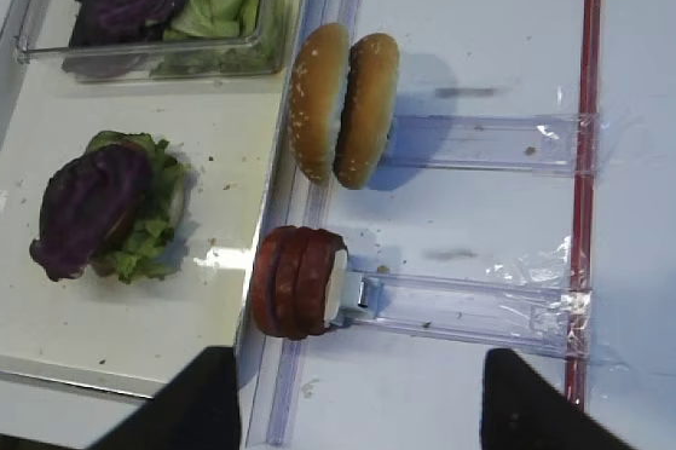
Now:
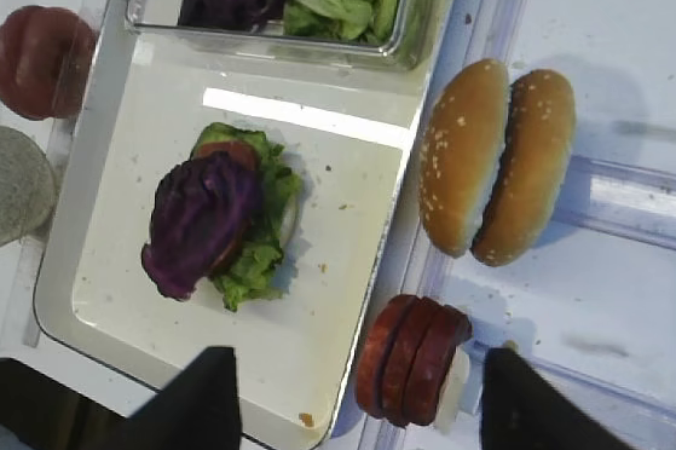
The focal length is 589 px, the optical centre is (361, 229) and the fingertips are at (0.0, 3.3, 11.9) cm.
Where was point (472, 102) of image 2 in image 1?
[322, 39]
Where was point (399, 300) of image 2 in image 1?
[282, 227]
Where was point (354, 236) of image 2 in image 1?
[239, 209]
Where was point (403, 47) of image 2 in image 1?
[266, 48]
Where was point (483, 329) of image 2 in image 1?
[358, 261]
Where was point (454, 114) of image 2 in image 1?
[309, 50]
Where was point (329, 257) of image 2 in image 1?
[217, 231]
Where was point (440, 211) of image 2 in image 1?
[306, 122]
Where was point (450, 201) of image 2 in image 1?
[313, 110]
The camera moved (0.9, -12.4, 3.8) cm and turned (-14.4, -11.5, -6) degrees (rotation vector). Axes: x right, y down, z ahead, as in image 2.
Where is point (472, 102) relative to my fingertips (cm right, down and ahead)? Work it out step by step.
In image 1: (322, 39)
Lens distortion: small
Without the rotation = (322, 39) rotated by (14.4, 11.5, 6) degrees = (475, -144)
Parallax in y = -144 - 102 = -246 px
Pixels from centre = -144 - 229 = -373 px
Depth = (focal length * move down - pixels from centre * move ahead) / parallax = (589 * (-12.4) - (-373) * 3.8) / (-246) = (-7303.6 - (-1417.4)) / (-246) = -5886.2 / (-246) = 23.9 cm
Right of the camera = (x - centre x) * depth / focal length = (472 - 361) * 23.9 / 589 = 4.5 cm
Down from the camera = (y - centre y) * depth / focal length = (102 - 229) * 23.9 / 589 = -5.2 cm
From the fingertips = (right, down, depth) - fingertips = (4.5, -5.2, 23.9) - (0.0, 3.3, 11.9) = (4.5, -8.5, 12.0) cm
Between the fingers? no
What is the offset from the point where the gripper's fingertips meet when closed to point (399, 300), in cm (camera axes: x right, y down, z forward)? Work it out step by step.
In image 1: (282, 227)
Lens distortion: small
Without the rotation = (282, 227) rotated by (14.4, 11.5, 6) degrees = (409, 74)
Parallax in y = 74 - 300 = -226 px
Pixels from centre = 74 - 229 = -155 px
Depth = (focal length * move down - pixels from centre * move ahead) / parallax = (589 * (-12.4) - (-155) * 3.8) / (-226) = (-7303.6 - (-589)) / (-226) = -6714.6 / (-226) = 29.7 cm
Right of the camera = (x - centre x) * depth / focal length = (399 - 361) * 29.7 / 589 = 1.9 cm
Down from the camera = (y - centre y) * depth / focal length = (300 - 229) * 29.7 / 589 = 3.6 cm
From the fingertips = (right, down, depth) - fingertips = (1.9, 3.6, 29.7) - (0.0, 3.3, 11.9) = (1.9, 0.3, 17.8) cm
Between the fingers? no
